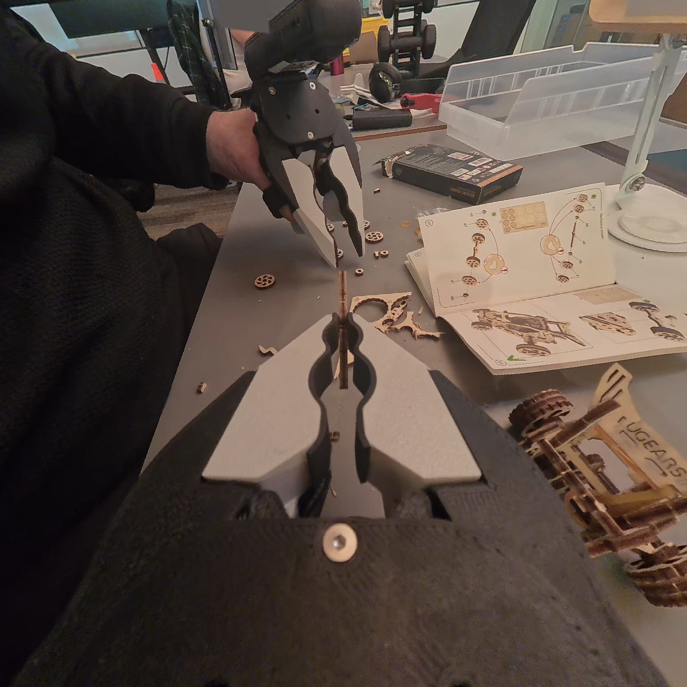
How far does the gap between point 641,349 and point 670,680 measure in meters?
0.159

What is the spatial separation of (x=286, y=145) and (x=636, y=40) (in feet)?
19.567

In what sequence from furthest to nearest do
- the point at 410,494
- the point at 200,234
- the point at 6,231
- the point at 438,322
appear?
the point at 200,234, the point at 438,322, the point at 6,231, the point at 410,494

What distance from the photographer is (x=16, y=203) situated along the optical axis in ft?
0.543

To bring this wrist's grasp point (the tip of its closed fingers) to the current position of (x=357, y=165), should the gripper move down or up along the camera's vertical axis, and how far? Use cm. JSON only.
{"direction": "up", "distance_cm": 16.3}

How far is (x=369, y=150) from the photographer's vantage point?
567mm

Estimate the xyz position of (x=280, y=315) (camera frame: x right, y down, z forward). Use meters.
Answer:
(-0.060, -0.026, 0.273)

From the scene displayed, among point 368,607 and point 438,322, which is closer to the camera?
point 368,607

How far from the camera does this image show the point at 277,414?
0.079 metres

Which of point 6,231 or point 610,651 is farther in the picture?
point 6,231

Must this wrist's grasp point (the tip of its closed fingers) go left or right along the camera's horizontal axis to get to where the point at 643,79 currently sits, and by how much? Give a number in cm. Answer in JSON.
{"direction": "right", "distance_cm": 43.5}

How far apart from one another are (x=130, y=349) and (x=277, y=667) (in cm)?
22.7

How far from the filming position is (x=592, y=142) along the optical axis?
478 millimetres

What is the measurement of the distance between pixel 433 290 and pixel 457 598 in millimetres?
231

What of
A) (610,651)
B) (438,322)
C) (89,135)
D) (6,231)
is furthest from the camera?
(89,135)

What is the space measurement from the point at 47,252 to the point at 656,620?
1.170 ft

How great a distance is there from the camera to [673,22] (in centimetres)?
21.6

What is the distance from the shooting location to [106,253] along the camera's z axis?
0.686ft

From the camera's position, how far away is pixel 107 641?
0.039m

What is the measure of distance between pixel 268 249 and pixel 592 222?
0.328 meters

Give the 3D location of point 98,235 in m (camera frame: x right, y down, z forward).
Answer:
(-0.177, -0.078, 0.209)

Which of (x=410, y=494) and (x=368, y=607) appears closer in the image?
(x=368, y=607)

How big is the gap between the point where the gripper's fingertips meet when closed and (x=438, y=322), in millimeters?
126

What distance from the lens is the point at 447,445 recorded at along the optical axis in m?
0.071

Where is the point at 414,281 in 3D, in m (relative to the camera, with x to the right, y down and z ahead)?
(0.071, -0.062, 0.289)

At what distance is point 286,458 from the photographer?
67mm

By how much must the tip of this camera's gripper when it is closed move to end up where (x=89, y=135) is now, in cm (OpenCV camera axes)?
(-25.3, -19.2, 13.4)
